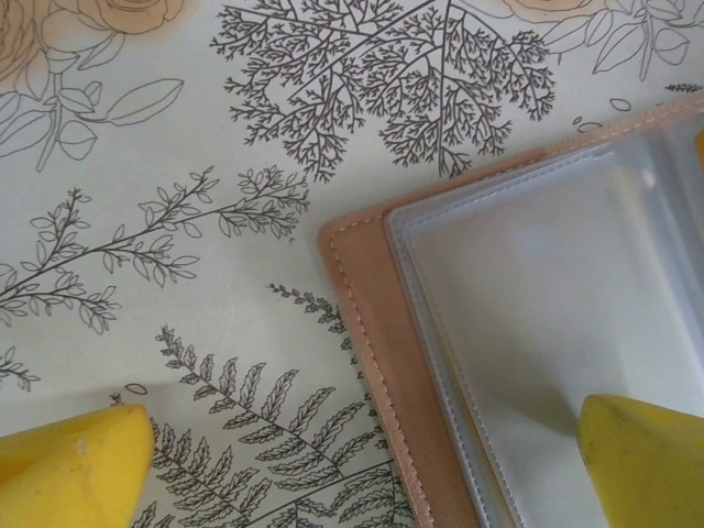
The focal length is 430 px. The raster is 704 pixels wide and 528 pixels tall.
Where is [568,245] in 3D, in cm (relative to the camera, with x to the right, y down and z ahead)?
(5.3, -0.5, 10.7)

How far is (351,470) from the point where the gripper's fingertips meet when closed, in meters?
0.02

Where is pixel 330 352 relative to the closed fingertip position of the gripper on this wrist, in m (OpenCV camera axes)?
(-0.008, -0.013, 0.011)

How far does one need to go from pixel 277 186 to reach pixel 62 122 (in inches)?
2.19

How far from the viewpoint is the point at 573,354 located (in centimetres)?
10.5

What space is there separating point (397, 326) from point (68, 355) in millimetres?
80

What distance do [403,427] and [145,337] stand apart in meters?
0.07

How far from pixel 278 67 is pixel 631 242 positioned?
0.10 m

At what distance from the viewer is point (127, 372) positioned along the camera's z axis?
0.338ft

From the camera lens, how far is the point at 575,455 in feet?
0.34

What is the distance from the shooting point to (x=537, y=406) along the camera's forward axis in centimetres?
10.4

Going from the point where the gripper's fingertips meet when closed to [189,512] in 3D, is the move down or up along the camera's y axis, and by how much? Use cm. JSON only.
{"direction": "down", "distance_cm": 2.5}

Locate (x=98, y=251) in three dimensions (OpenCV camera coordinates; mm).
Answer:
(-63, -3, 104)

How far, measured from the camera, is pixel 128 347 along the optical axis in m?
0.10

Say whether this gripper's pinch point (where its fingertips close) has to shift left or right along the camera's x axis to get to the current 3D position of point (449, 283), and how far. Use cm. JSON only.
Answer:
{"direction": "right", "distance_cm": 2.1}

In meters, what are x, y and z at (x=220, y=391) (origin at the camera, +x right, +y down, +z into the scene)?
(-0.033, 0.031, 0.104)

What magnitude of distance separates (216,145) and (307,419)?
0.232ft

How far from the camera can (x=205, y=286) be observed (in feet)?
0.34

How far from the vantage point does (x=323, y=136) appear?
0.11 meters

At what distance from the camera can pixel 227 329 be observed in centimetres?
10.4

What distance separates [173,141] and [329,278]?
51 mm

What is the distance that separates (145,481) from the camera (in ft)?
0.34
